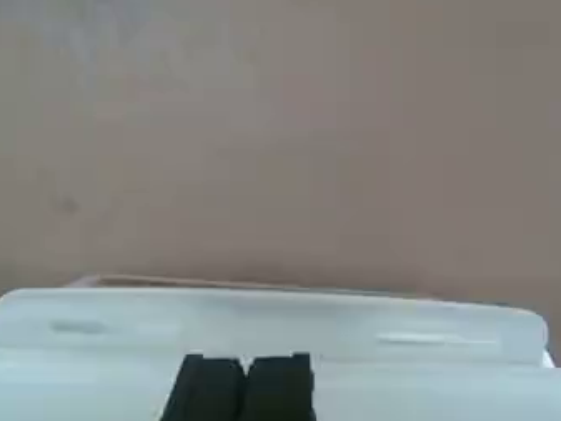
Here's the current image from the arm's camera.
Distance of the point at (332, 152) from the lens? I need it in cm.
34.1
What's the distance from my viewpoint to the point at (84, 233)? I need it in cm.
33.5
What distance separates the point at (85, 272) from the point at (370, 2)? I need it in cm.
20.6
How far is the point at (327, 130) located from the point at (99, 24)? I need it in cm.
13.0
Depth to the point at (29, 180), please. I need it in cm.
33.2
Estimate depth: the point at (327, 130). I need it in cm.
34.0
